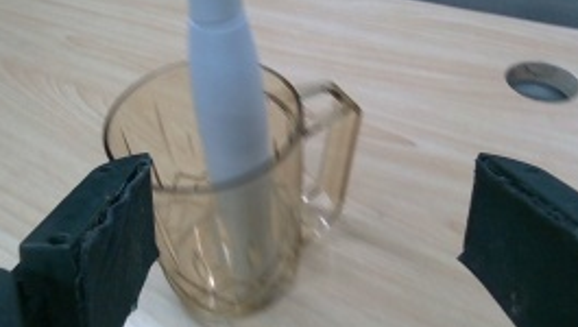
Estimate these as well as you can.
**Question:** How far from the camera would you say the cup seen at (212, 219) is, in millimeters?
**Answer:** About 178 millimeters

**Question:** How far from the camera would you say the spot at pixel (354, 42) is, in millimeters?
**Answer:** About 397 millimeters

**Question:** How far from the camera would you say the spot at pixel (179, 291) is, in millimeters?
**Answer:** About 222 millimeters

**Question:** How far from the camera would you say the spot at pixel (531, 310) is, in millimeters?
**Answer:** About 83 millimeters

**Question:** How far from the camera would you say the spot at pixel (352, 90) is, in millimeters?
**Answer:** About 352 millimeters

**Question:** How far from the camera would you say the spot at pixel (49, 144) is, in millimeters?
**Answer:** About 324 millimeters

